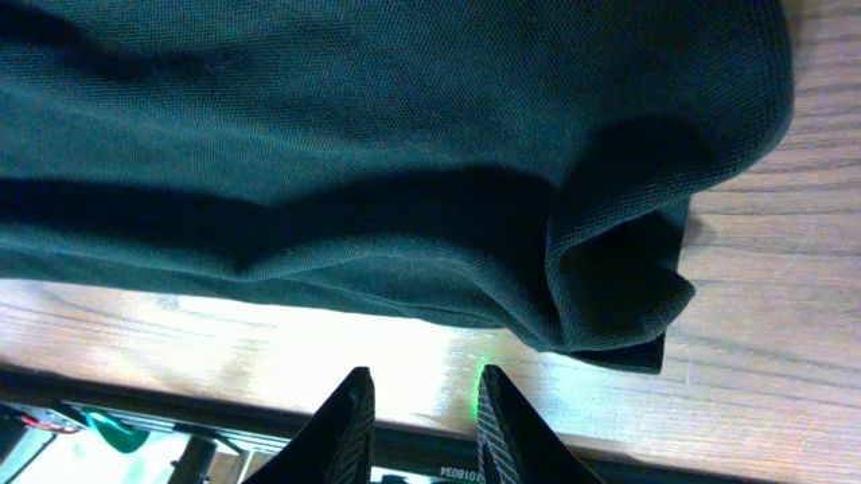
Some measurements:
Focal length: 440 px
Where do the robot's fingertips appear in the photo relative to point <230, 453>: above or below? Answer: above
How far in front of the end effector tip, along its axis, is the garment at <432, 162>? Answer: ~5.4 cm
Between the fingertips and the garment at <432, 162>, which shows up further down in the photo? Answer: the fingertips
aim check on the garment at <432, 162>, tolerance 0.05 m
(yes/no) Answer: yes
